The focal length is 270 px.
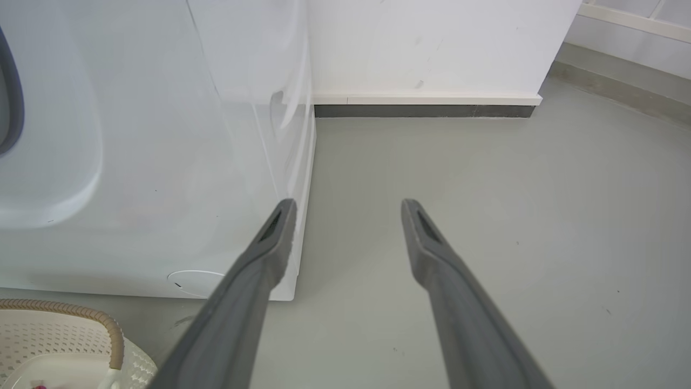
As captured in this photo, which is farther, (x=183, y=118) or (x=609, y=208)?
(x=609, y=208)

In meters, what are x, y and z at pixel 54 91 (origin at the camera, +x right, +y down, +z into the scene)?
(-0.208, -0.072, 0.181)

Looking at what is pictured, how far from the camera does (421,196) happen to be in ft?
2.030

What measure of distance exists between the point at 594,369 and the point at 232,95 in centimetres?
60.2

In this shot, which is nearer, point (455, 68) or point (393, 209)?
point (393, 209)

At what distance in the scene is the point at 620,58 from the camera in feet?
3.335

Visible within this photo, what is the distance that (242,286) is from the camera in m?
0.072

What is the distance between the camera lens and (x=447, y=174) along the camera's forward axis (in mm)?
670

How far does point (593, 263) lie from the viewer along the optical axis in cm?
49.8

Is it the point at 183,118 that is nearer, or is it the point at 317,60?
the point at 183,118

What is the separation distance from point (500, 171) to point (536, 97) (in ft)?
0.964

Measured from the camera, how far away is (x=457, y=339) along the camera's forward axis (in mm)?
64

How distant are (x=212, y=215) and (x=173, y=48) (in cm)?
15.5

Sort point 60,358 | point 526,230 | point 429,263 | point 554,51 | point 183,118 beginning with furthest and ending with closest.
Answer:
1. point 554,51
2. point 526,230
3. point 60,358
4. point 183,118
5. point 429,263

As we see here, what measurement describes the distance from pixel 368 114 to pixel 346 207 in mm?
370

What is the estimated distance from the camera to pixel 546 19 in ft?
2.057

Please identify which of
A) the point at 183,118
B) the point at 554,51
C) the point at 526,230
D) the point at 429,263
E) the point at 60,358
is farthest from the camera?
the point at 554,51

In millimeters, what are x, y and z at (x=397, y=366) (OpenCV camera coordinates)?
(80, 260, 391)

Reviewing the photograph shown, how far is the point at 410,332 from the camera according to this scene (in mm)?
423

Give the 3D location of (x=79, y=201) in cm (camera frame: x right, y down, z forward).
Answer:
(-26.2, 1.1, 25.5)

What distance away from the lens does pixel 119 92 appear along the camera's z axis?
0.529 ft

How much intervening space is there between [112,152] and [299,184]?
30.5 cm
